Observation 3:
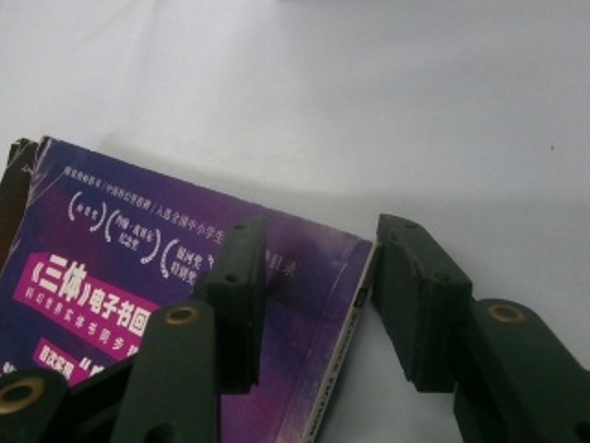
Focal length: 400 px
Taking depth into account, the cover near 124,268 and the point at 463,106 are 131 millimeters apart.
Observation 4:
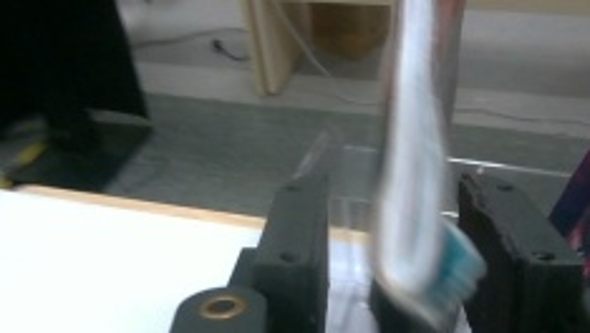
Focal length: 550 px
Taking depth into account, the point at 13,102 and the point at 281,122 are 716 millimeters apart.
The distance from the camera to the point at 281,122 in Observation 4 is 1603 millimeters.
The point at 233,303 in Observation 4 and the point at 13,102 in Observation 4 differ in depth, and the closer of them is the point at 233,303 in Observation 4.
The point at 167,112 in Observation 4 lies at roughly 1718 millimeters from the camera.
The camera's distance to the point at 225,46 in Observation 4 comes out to 1984 millimeters.
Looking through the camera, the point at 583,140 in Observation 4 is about 1399 millimeters away.
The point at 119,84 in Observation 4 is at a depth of 1448 millimeters.
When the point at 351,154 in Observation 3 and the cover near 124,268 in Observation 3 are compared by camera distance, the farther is the cover near 124,268 in Observation 3.
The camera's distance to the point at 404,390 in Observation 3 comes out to 100 millimeters.
